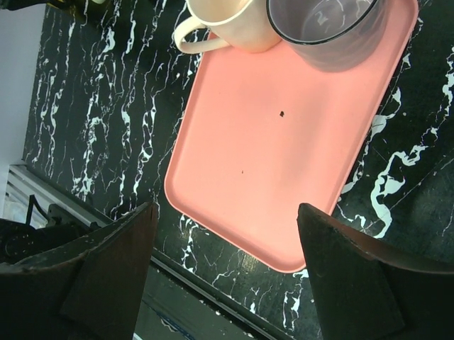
Ignoring sideways offset, the pink tray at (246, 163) is ahead of the fingertips along the tool axis by 5.8 in.
Measured at the fingertips, my distance to the mug at (238, 21) is 7.3 in.
Taken left-right from the claw, the pink tray is located 0.9 in to the right.
